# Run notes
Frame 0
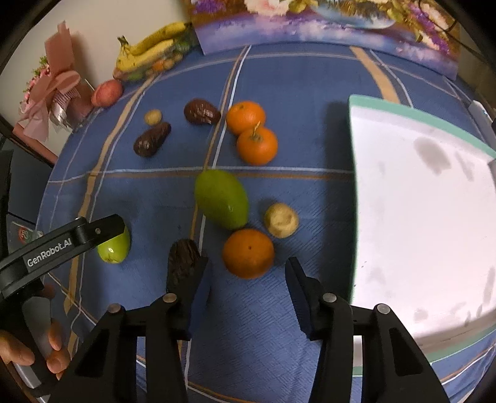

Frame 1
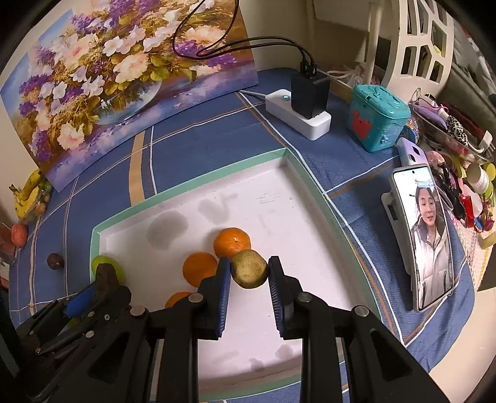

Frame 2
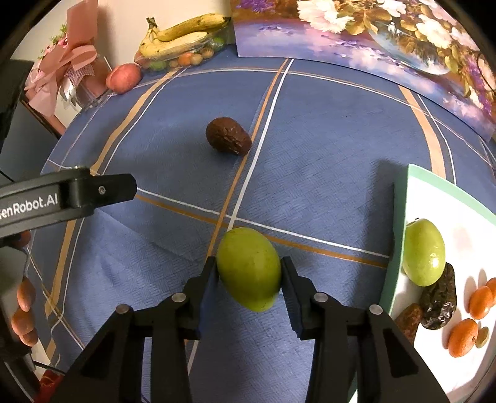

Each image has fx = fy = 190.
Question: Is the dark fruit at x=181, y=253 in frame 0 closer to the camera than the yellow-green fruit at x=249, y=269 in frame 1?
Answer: No.

